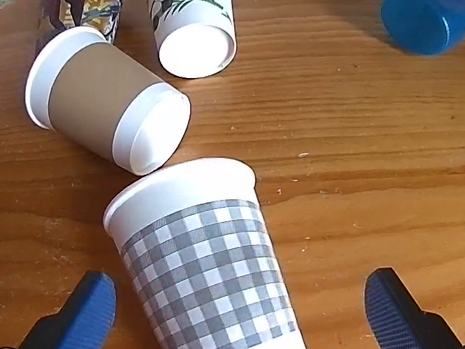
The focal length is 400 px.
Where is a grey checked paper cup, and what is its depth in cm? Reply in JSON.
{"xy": [212, 281], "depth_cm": 14.2}
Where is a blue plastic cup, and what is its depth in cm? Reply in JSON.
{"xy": [436, 10], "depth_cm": 24.0}
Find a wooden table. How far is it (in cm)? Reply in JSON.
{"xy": [462, 178], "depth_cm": 21.9}
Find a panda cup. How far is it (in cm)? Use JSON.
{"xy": [193, 13], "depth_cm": 23.9}
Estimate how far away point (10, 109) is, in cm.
28.1
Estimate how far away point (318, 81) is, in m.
0.27
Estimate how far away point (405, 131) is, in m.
0.24
